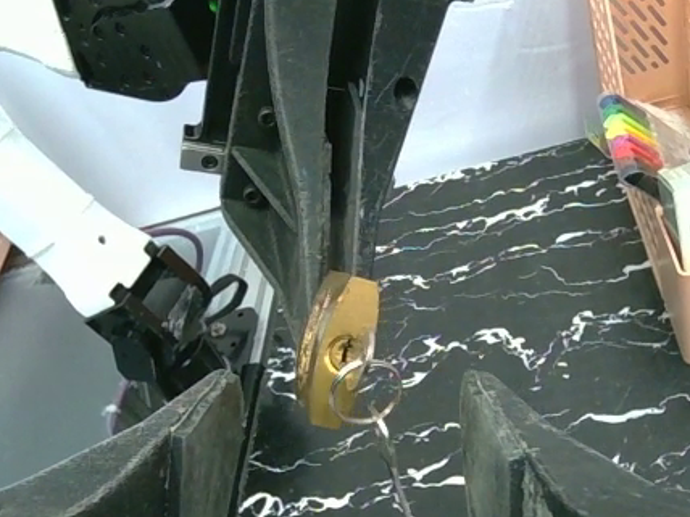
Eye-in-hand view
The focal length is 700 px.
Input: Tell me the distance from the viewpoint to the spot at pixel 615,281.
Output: 555mm
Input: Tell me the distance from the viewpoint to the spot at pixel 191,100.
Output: 797mm
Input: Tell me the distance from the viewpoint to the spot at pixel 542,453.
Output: 92mm
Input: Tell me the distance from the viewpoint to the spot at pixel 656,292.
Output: 530mm
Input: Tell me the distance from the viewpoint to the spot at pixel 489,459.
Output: 99mm
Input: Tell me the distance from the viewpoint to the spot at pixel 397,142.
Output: 214mm
